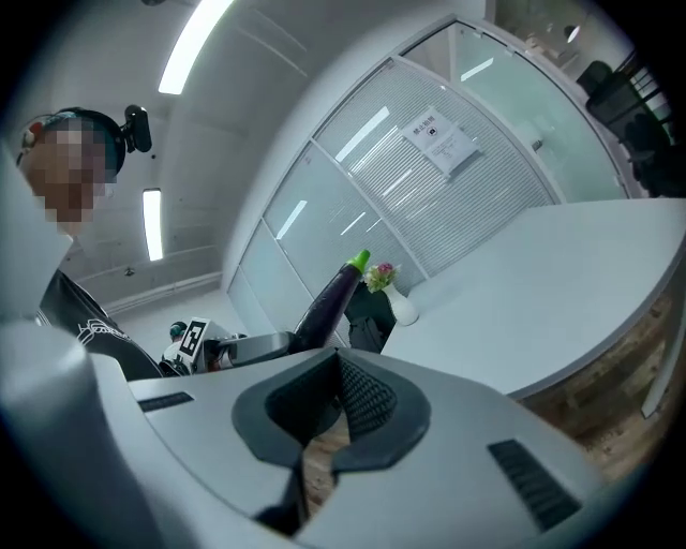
Q: i need the depth for pixel (236, 207)
(in feet) No need to be exact. Reply in plain English.
A: It's about 7ft away.
Q: How far from the camera would you say pixel (197, 203) is? (in feet) No need to be exact. Reply in plain English.
A: I'd say 7ft.
Q: Looking at this photo, what's the depth of pixel (317, 212)? (in feet) No need to be exact. Reply in plain English.
A: Estimated at 5ft.
Q: Looking at this photo, would you say pixel (375, 302) is nearer to the camera than pixel (217, 197)? Return a boolean.
A: true
Q: Compute the norm of the vector from pixel (317, 212) to pixel (197, 203). (in feet) No need to be exact. Reply in plain English.
A: 8ft or so.
Q: What depth would a depth sensor at the camera report for pixel (353, 235)? (in feet) No need to be exact. Reply in plain English.
A: I'd say 4ft.
Q: Please compute the straight-line distance between pixel (342, 142) and pixel (353, 235). (in feet) No need to be exact. Reply in plain English.
A: Close to 3ft.
